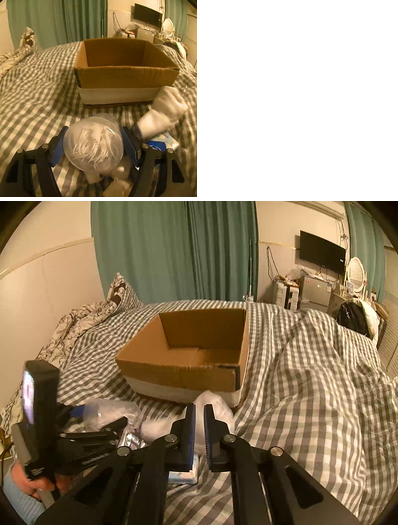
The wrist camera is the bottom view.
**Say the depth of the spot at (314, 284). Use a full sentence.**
The depth of the spot at (314, 284) is 47.1 in.

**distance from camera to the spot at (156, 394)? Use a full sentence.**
The distance from the camera to the spot at (156, 394) is 10.8 in.

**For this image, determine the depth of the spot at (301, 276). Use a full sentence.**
The z-distance from the camera to the spot at (301, 276) is 51.5 in.

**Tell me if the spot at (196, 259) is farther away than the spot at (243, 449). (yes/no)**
yes

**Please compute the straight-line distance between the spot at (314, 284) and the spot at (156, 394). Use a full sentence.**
The spot at (156, 394) lies at a distance from the spot at (314, 284) of about 77.5 in.

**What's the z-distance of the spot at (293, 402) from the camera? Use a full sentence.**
The distance from the camera to the spot at (293, 402) is 7.2 in.

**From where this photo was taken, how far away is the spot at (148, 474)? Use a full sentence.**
Relative to the camera, the spot at (148, 474) sits at a depth of 2.1 in.

